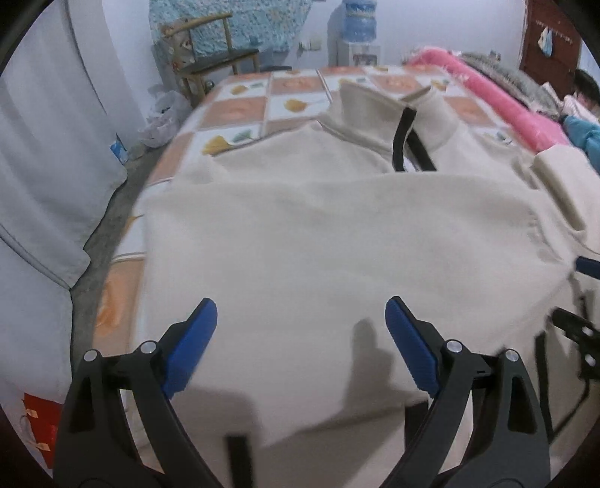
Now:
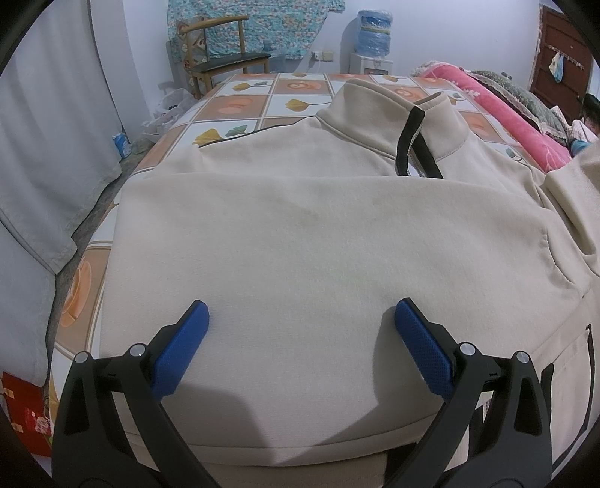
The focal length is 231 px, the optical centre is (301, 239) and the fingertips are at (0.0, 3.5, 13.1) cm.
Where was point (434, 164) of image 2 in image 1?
[427, 156]
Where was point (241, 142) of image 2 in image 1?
[252, 150]
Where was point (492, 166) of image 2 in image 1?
[482, 153]
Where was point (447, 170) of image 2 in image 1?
[440, 161]
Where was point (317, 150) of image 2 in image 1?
[321, 152]
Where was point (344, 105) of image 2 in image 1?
[342, 108]
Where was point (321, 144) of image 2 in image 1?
[324, 146]
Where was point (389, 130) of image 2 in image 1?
[385, 129]
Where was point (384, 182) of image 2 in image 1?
[384, 179]
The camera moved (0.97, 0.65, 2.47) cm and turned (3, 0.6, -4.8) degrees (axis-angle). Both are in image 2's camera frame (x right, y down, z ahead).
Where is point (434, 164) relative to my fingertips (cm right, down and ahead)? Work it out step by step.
Same point in image 1: (427, 156)
Lens distortion: large, but it has little effect on this depth
Without the rotation = (427, 156) rotated by (-3, -0.6, 4.8) degrees = (428, 180)
Disparity in y = 180 - 164 = 16 px
Pixels from centre = 180 - 239 = -59 px
Depth = (focal length * move down - pixels from centre * move ahead) / disparity = (231 * 0.65 - (-59) * 2.47) / 16 = (150.15 - (-145.73)) / 16 = 295.88 / 16 = 18.5 cm
Right of the camera: about 12.6 cm
Down from the camera: about -7.1 cm
Offset = (right, down, depth) - fingertips = (12.6, -7.1, 18.5) - (0.0, 3.5, 13.1) = (12.6, -10.6, 5.4) cm
Is that point where the fingertips would close? no
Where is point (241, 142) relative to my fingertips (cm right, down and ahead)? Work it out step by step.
Same point in image 1: (252, 150)
Lens distortion: small
Without the rotation = (252, 150) rotated by (-3, -0.6, 4.8) degrees = (257, 160)
Disparity in y = 160 - 142 = 18 px
Pixels from centre = 160 - 239 = -79 px
Depth = (focal length * move down - pixels from centre * move ahead) / disparity = (231 * 0.65 - (-79) * 2.47) / 18 = (150.15 - (-195.13)) / 18 = 345.28 / 18 = 19.2 cm
Right of the camera: about -5.4 cm
Down from the camera: about -8.8 cm
Offset = (right, down, depth) - fingertips = (-5.4, -8.8, 19.2) - (0.0, 3.5, 13.1) = (-5.4, -12.3, 6.1) cm
Is that point where the fingertips would close? no
